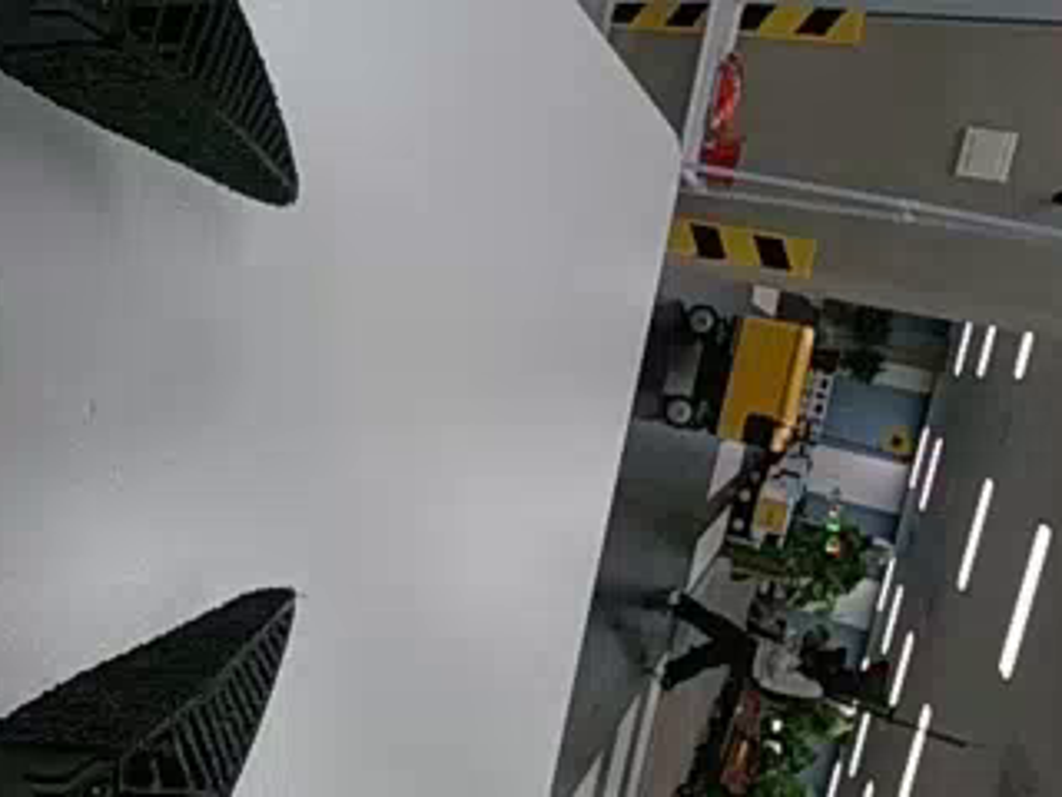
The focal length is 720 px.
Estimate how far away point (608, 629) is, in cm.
422.8
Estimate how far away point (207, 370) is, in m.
0.200
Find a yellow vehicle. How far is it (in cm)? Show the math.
Location: (741, 403)
Endpoints: (726, 436), (750, 316)
Size in the image = sqrt((750 - 726)^2 + (436 - 316)^2) = 122 px
Physical size ≈ 69.9 cm
Distance from the camera = focal length * physical size / size in the image = 720 * 69.9 / 122 = 412.5 cm
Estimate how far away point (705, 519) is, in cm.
667.4
